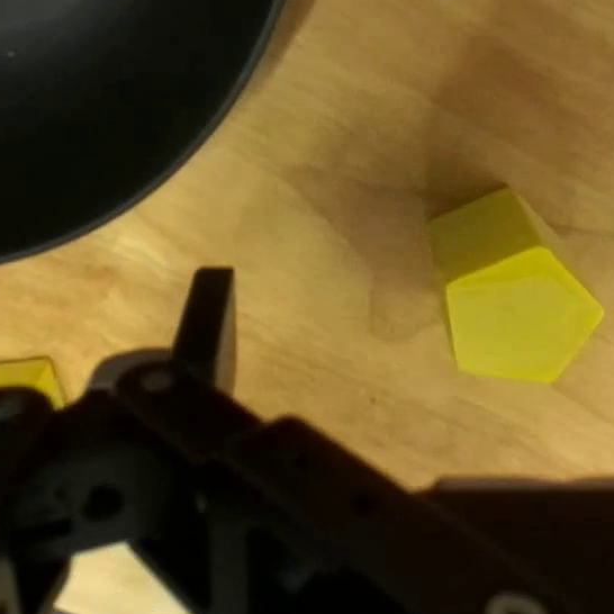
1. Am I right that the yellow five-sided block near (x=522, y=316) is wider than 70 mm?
Nope.
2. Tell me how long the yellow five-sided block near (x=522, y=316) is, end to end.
It comes to about 52 mm.
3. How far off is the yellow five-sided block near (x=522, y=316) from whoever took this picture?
Around 201 mm.
